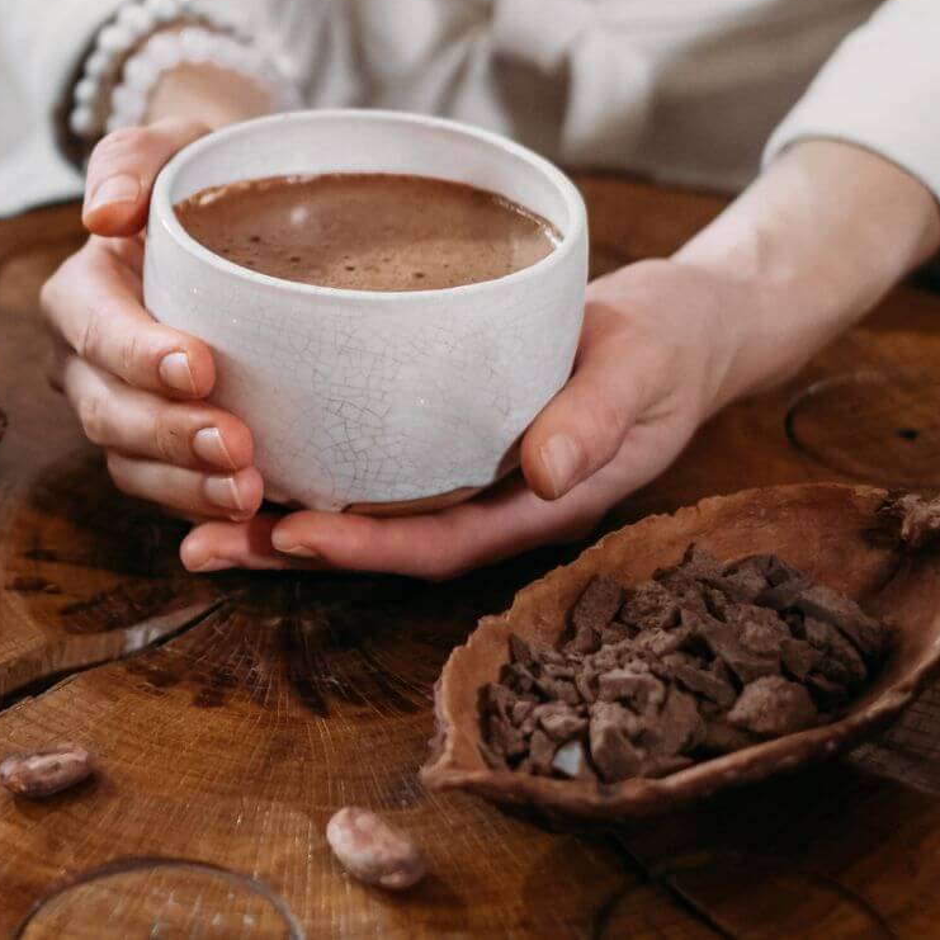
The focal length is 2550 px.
- Is the surface at 891,647 more remote from the camera than the surface at 636,37?
- No
- What depth would a depth sensor at the camera report for the white ceramic cup at pixel 372,346?
- 58.2 cm
- Compare the depth of the surface at 539,47 and the cacao pod husk bowl; which is closer to the camera?
- The cacao pod husk bowl
- What depth does the camera see the surface at 684,306 at?
- 65.3 cm
- Any idea how far the cacao pod husk bowl at pixel 733,529 is from the white ceramic cup at pixel 372,346?
- 10.0 cm
